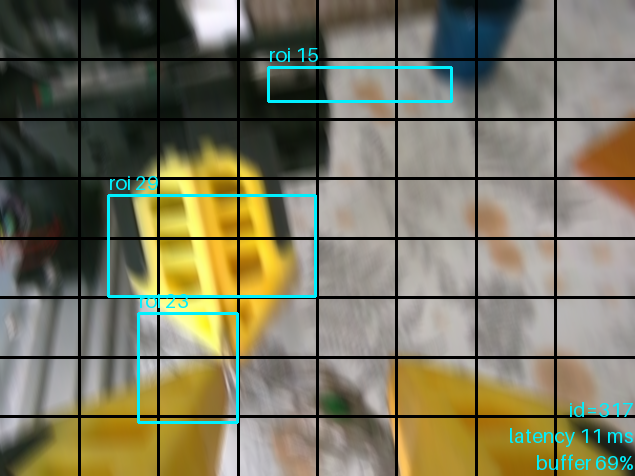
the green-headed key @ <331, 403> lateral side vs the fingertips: right
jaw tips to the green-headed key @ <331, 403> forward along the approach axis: 140 mm
